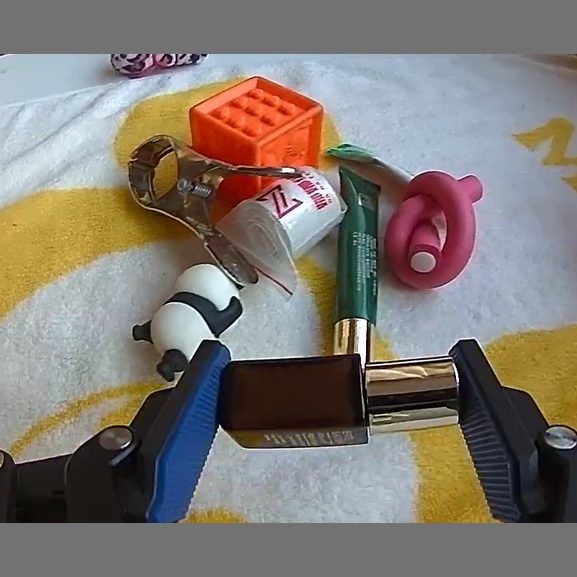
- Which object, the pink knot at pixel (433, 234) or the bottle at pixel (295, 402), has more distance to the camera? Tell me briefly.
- Probably the pink knot.
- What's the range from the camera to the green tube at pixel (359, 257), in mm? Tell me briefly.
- About 216 mm.
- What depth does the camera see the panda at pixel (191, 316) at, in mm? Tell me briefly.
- Its depth is about 185 mm.
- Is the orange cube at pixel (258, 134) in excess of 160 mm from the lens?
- yes
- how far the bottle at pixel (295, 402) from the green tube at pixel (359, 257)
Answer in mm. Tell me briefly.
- Close to 118 mm.
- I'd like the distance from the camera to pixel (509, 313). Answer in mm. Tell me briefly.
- That's 212 mm.
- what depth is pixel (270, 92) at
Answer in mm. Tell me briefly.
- It's 245 mm away.
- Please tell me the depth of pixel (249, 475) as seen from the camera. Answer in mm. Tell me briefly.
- Somewhere near 168 mm.
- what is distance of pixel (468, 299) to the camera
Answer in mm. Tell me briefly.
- Roughly 218 mm from the viewpoint.
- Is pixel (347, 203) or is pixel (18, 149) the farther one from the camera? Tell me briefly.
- It's pixel (18, 149).
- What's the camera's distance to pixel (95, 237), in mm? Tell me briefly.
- Approximately 243 mm.
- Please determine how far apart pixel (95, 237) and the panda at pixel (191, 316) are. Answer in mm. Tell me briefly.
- Estimated: 99 mm.
